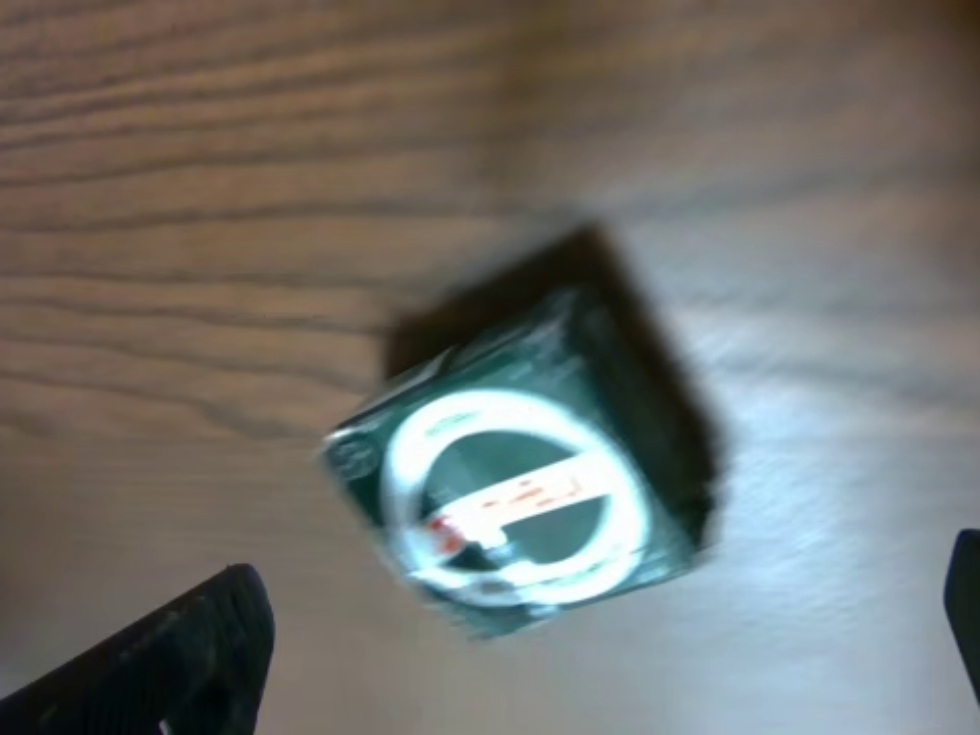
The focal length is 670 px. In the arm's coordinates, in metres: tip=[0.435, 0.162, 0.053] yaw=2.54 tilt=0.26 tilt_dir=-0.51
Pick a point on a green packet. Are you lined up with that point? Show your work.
Green packet: pixel (521, 476)
Going straight down, the gripper lands at: (641, 462)
Gap right in the picture ≈ -0.024 m
Gap up in the picture ≈ -0.004 m
Picture right, in the arm's axes = (cos(yaw), sin(yaw)) = (cos(2.54), sin(2.54)) = (-0.824, 0.566)
Picture up, in the arm's axes = (-sin(yaw), cos(yaw)) = (-0.566, -0.824)
Move = gap right × picture right + gap up × picture up = -0.024 × (-0.824, 0.566) + (-0.004) × (-0.566, -0.824) = (0.022, -0.010) m
New position = tip + move = (0.435, 0.162) + (0.022, -0.010) = (0.457, 0.152) m
Distance to move = √(0.022² + (-0.010)²) = 0.024 m
Lined up (within 0.02 m)? 0.024 ≥ 0.02, so no
